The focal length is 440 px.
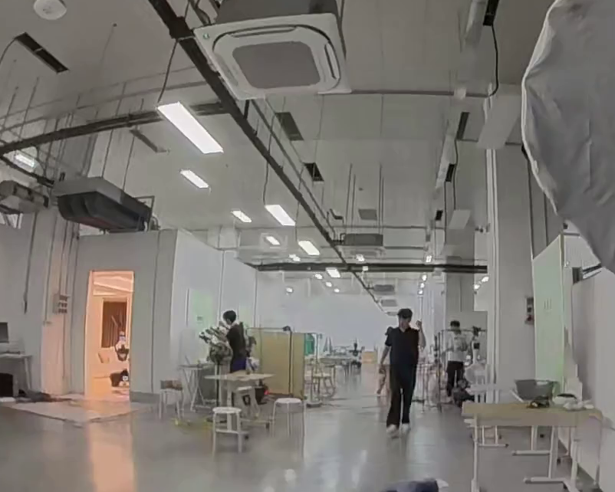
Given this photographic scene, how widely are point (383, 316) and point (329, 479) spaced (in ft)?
13.786

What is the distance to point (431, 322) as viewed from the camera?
7.357 meters

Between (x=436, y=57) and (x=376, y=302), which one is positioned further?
(x=376, y=302)

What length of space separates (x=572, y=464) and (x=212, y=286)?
6.602m

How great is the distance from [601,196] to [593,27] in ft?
1.147

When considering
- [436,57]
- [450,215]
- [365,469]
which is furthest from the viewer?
[450,215]

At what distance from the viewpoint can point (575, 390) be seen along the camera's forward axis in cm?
281.1

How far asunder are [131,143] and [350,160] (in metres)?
4.242

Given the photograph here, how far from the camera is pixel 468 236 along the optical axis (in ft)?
25.098

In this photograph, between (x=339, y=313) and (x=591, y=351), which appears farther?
(x=339, y=313)

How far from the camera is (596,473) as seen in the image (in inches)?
95.46

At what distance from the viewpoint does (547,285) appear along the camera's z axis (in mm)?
3663

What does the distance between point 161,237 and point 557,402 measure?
6643 millimetres

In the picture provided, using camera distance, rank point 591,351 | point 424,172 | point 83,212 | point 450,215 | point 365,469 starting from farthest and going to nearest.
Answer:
1. point 424,172
2. point 450,215
3. point 83,212
4. point 365,469
5. point 591,351

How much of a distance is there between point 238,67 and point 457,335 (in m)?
5.520

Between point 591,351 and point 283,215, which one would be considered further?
point 283,215

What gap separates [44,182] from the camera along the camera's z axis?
6.889m

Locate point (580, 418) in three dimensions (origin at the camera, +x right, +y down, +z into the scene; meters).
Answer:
(1.901, 1.193, 2.465)

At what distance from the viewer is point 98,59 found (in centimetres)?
604.7

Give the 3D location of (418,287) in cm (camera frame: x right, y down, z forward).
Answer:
(196.2, 73.1, 754.4)

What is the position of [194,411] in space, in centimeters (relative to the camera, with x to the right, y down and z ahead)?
(-183.4, 245.1, 633.1)

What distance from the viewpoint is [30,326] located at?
270.13 inches

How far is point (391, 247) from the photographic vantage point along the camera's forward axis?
817.0cm
